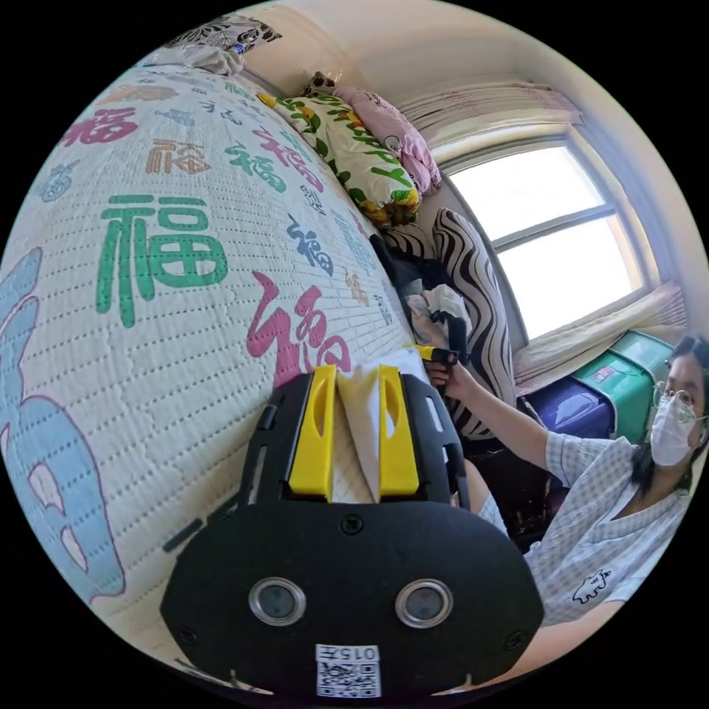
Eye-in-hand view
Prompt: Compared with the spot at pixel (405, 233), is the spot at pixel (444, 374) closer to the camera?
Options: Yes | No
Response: Yes

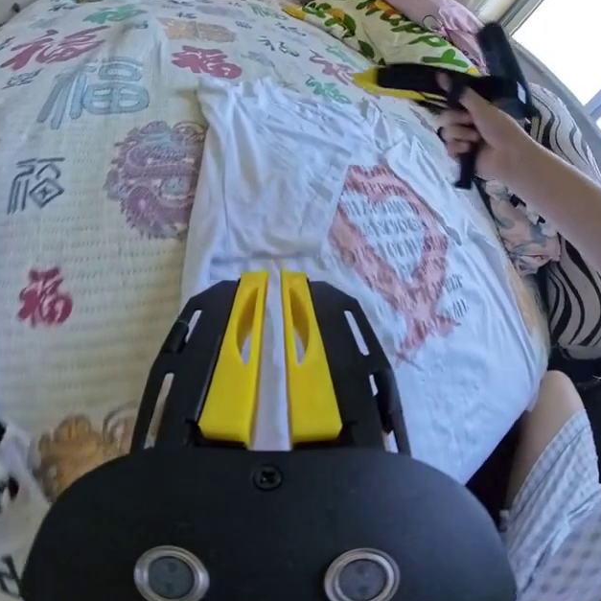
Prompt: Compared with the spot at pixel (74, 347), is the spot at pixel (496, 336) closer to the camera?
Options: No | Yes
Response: No

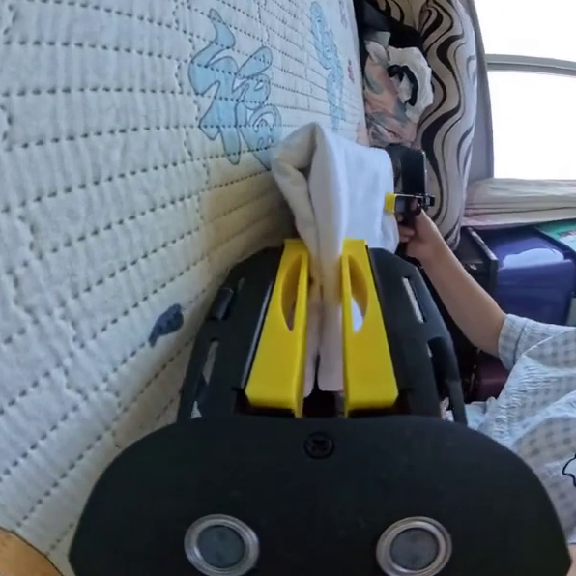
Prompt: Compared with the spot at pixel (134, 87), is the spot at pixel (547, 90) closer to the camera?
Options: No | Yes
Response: No

